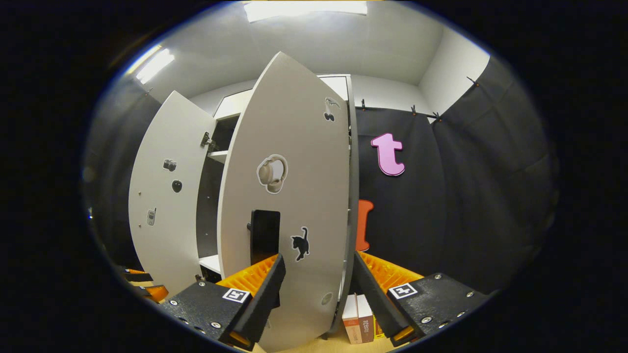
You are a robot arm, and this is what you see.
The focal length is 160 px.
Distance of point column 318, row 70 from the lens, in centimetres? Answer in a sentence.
In camera coordinates, point column 318, row 70 has a depth of 149.9 centimetres.

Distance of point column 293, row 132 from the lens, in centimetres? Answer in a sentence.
In camera coordinates, point column 293, row 132 has a depth of 22.8 centimetres.

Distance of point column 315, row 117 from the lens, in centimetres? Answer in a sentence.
In camera coordinates, point column 315, row 117 has a depth of 27.0 centimetres.

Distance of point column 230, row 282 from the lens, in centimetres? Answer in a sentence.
In camera coordinates, point column 230, row 282 has a depth of 7.8 centimetres.

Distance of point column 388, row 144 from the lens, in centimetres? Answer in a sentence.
In camera coordinates, point column 388, row 144 has a depth of 76.5 centimetres.

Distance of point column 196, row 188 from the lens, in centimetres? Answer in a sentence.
In camera coordinates, point column 196, row 188 has a depth of 42.3 centimetres.

